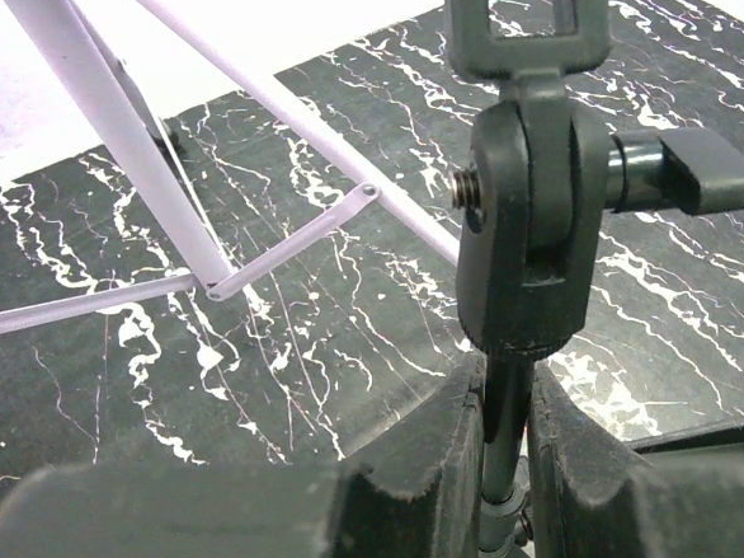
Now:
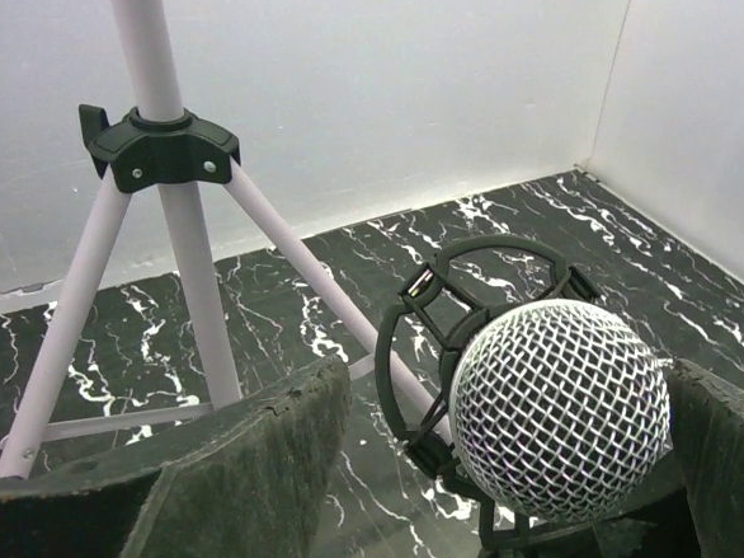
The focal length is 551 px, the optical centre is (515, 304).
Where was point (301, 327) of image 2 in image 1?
[291, 175]
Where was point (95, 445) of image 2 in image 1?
[87, 334]
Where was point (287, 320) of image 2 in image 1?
[274, 170]
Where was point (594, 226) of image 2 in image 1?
[625, 12]
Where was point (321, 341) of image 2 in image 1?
[317, 188]
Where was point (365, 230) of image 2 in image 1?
[349, 53]
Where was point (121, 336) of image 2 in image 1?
[89, 212]
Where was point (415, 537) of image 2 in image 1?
hidden
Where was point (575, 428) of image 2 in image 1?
moved
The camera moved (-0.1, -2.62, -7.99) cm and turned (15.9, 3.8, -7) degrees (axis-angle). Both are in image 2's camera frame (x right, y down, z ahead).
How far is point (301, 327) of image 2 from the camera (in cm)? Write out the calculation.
Same point in image 1: (291, 175)
Lens distortion: small
Corrected for the turn = (291, 175) rotated by (-15.9, -3.8, 7) degrees = (263, 300)
Shift in x = 263 - 301 = -38 px
Pixels from centre = 263 - 515 = -252 px
Depth = (focal length * move right - pixels from centre * move ahead) / shift = (551 * (-0.1) - (-252) * (-7.99)) / (-38) = (-55.1 - 2013.48) / (-38) = -2068.58 / (-38) = 54.4 cm
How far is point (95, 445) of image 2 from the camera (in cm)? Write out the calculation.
Same point in image 1: (87, 334)
Lens distortion: too large to triangulate
Depth by eye: about 41.5 cm
